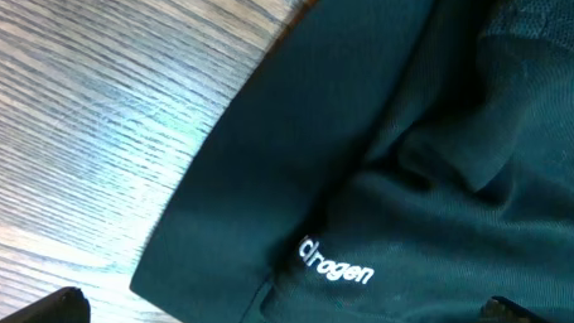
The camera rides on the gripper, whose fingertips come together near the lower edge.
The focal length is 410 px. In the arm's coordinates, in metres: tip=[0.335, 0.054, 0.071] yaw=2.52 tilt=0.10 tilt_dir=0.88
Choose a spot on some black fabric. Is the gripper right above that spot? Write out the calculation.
Black fabric: at (458, 144)
Spot straight below the gripper: (284, 145)
Offset right in the image ≈ 0.061 m
Offset up in the image ≈ 0.009 m
Image right, in the arm's axes = (cos(yaw), sin(yaw)) = (cos(2.52), sin(2.52)) = (-0.813, 0.582)
Image up, in the arm's axes = (-sin(yaw), cos(yaw)) = (-0.582, -0.813)
Move = offset right × image right + offset up × image up = 0.061 × (-0.813, 0.582) + 0.009 × (-0.582, -0.813) = (-0.055, 0.028) m
Target = tip + move = (0.335, 0.054) + (-0.055, 0.028) = (0.280, 0.082) m
Distance to move = √((-0.055)² + 0.028²) = 0.062 m
Lined up (within 0.02 m)? 0.062 ≥ 0.02, so no
